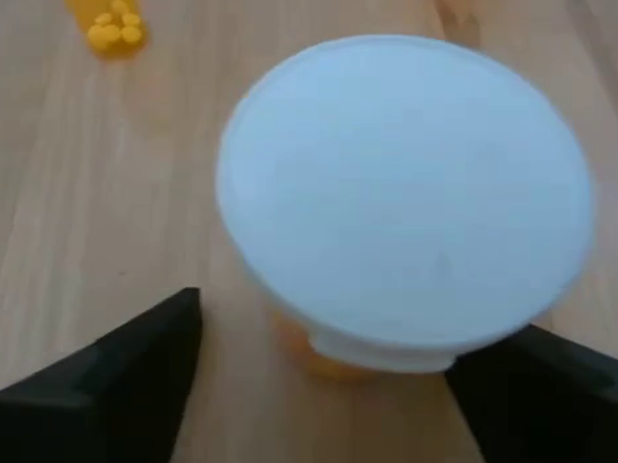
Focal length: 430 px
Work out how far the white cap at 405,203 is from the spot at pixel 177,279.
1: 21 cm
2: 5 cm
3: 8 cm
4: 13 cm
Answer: 3: 8 cm
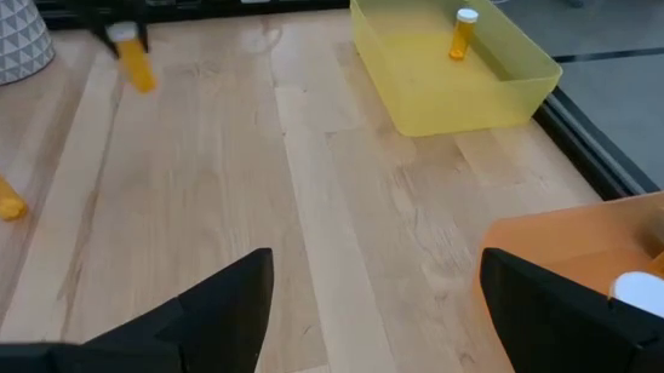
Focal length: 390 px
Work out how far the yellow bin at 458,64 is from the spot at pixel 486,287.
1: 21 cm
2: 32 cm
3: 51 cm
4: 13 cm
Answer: 3: 51 cm
